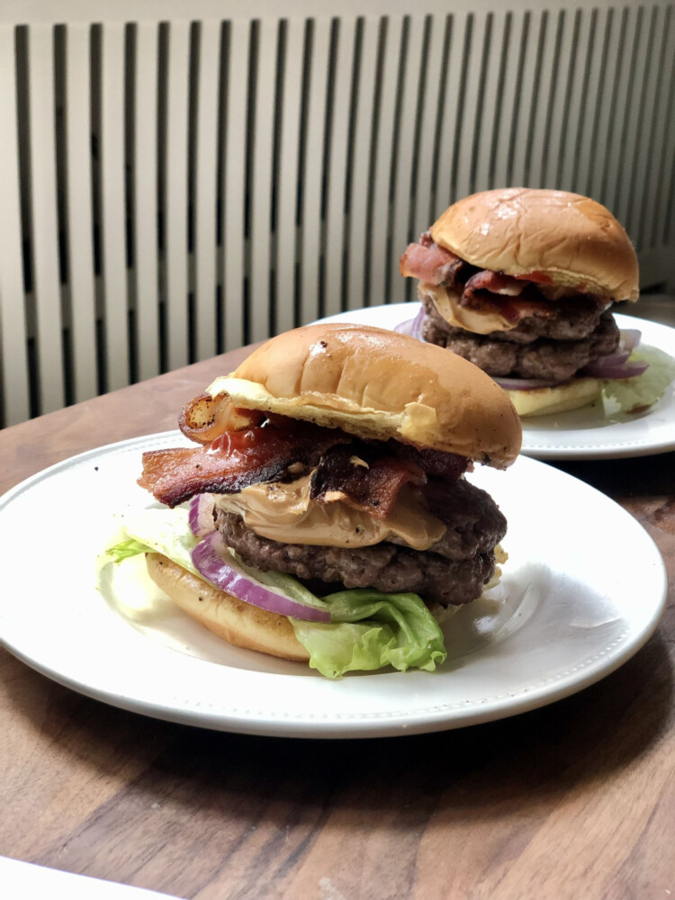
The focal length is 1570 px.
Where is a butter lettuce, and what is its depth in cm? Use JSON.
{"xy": [325, 643], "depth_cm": 49.5}
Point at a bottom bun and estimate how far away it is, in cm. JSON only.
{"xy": [227, 611], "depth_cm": 51.7}
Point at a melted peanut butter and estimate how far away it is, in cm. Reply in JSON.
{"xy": [329, 517], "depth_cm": 51.7}
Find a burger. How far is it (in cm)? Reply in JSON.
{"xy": [331, 497], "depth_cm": 50.5}
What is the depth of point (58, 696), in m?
0.482
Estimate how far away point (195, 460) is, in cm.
54.0
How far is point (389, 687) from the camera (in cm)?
47.6
